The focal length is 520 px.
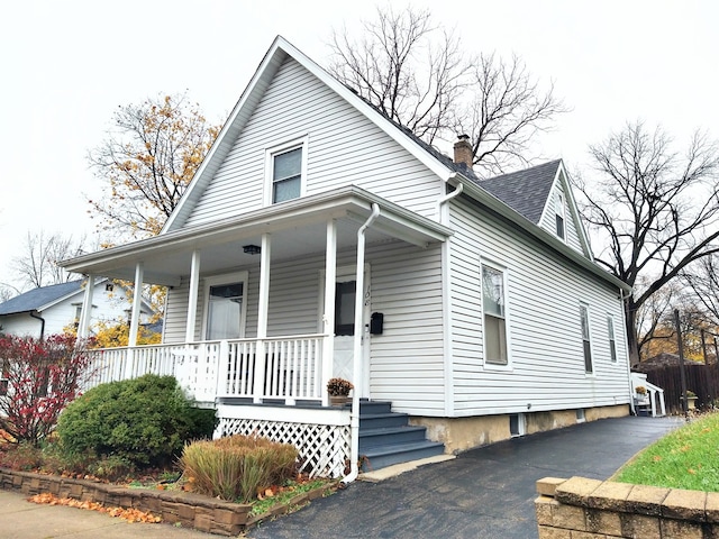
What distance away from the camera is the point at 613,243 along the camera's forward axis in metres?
28.5

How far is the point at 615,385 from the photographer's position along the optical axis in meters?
14.5

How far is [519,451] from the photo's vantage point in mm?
7520

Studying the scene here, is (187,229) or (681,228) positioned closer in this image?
(187,229)

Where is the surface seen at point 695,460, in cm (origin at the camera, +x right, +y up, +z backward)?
(260, -148, -405)

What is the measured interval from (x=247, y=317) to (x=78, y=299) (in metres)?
20.6

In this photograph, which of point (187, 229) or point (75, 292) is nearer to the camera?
point (187, 229)

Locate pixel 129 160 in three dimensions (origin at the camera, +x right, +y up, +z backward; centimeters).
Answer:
(-861, 411, -1966)

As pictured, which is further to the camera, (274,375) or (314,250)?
(314,250)

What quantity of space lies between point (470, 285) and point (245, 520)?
5.04m

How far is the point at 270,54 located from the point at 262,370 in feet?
23.2

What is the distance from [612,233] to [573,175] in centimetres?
392

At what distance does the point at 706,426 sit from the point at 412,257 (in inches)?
166

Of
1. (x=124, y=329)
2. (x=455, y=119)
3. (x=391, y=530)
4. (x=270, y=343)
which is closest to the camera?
(x=391, y=530)

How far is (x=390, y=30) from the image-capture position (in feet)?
82.3

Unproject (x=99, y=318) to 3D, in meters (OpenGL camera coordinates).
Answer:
(-14.31, -2.69, -28.84)

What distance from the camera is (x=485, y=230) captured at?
8.99m

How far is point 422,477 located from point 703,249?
27083 mm

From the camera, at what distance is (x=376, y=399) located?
791 cm

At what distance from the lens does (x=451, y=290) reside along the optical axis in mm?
7680

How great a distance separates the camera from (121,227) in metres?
19.7

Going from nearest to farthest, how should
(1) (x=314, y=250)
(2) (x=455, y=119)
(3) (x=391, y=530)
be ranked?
(3) (x=391, y=530), (1) (x=314, y=250), (2) (x=455, y=119)

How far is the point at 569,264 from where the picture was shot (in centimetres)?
1252
